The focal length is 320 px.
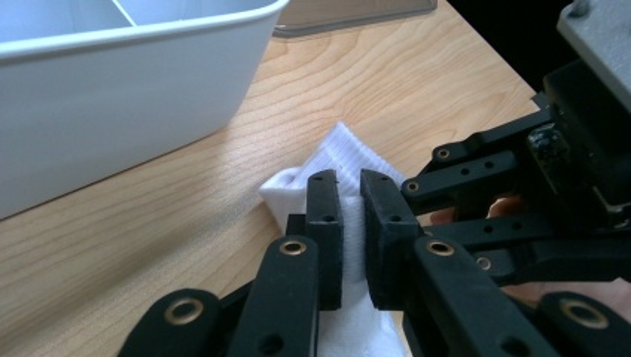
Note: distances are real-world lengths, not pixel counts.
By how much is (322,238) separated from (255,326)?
0.035m

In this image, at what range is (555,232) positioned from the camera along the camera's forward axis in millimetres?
149

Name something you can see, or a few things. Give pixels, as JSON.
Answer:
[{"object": "sock", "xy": [335, 159]}]

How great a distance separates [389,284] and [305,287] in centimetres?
3.3

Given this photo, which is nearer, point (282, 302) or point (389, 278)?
point (282, 302)

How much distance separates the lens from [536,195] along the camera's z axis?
0.548ft

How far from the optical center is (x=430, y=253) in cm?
7.4

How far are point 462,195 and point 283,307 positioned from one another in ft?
0.515

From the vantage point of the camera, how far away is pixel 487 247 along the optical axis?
158 millimetres

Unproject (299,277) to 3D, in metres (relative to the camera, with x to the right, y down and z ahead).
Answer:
(-0.003, 0.020, 0.066)

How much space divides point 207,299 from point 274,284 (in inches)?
0.52

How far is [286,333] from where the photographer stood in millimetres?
52

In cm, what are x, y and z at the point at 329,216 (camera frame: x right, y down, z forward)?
(0.4, 1.0, 8.9)

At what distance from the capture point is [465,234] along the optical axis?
0.162 metres

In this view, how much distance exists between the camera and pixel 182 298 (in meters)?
0.063

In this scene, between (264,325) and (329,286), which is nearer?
(264,325)

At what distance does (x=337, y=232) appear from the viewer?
0.085m
